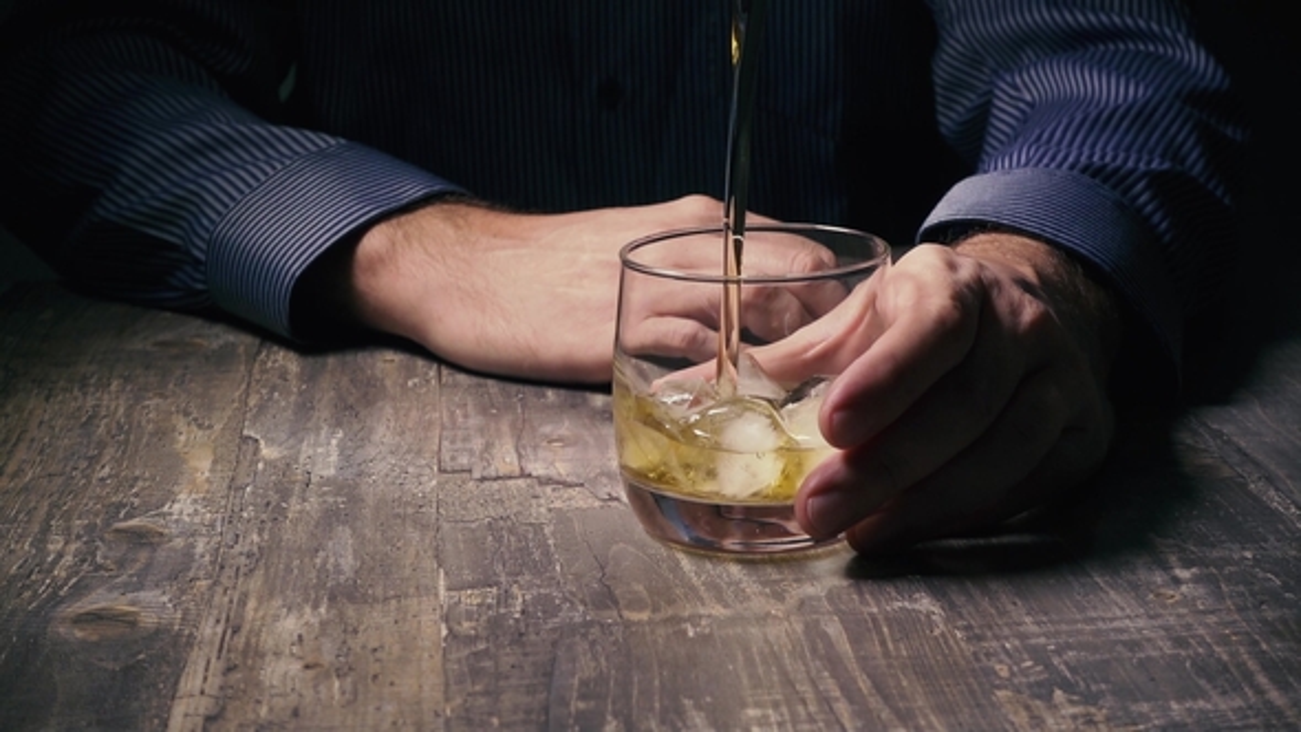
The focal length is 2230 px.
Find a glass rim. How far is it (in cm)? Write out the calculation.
Location: (757, 276)
Edges: (620, 256), (889, 252)
Size in pixels = √((889 − 620)² + (256 − 252)²) = 269 px
Actual size ≈ 8.0 cm
Distance = focal length × actual size ÷ size in pixels = 2230 × 8.0 ÷ 269 = 66.3 cm
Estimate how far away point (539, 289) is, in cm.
85.8
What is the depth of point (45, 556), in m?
0.68
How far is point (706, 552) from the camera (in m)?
0.66
